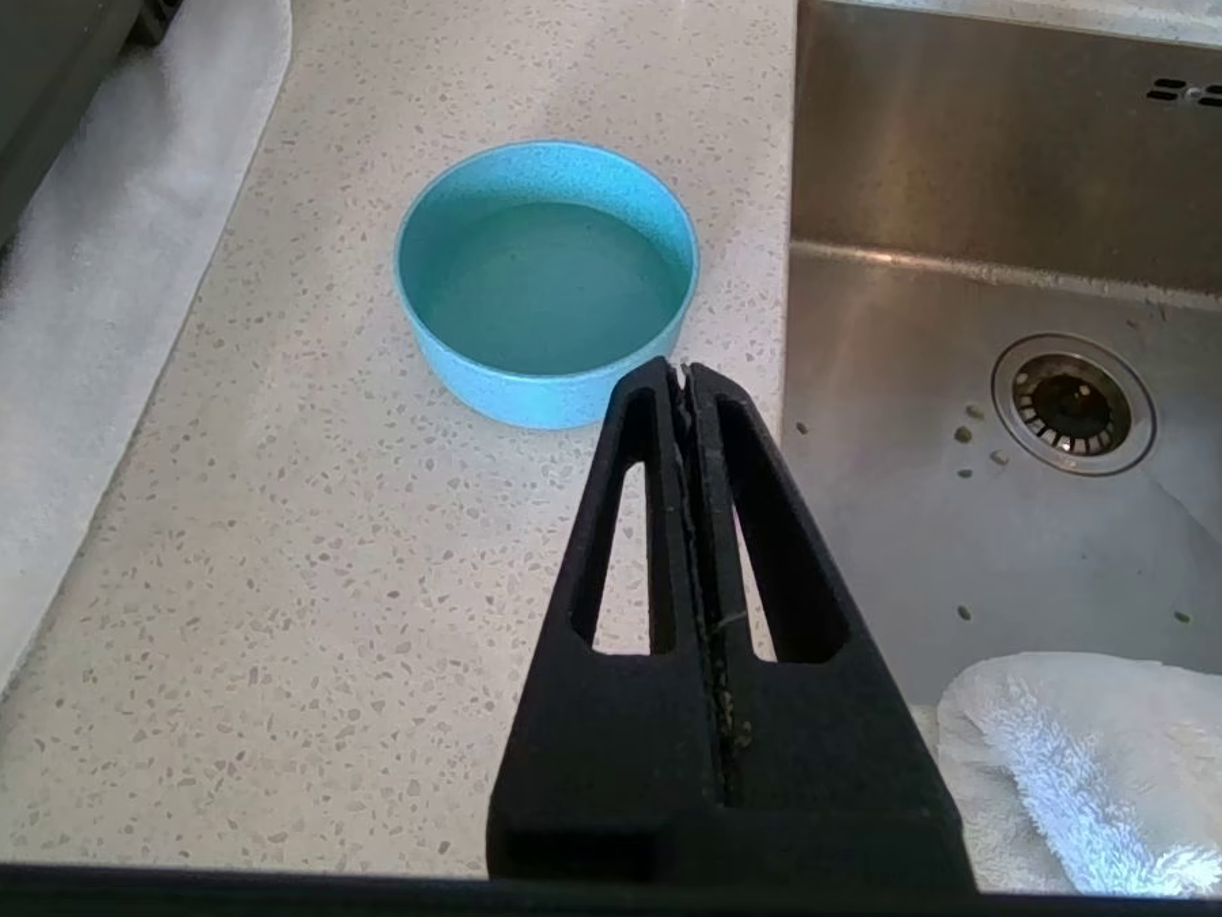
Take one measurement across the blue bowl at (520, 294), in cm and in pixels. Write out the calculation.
Physical size ≈ 12.0 cm
Edges: (435, 375), (651, 172)
Size in pixels = √((651 − 435)² + (375 − 172)²) = 296 px
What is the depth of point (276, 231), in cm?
39.1
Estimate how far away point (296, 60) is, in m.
0.443
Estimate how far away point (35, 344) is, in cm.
35.5
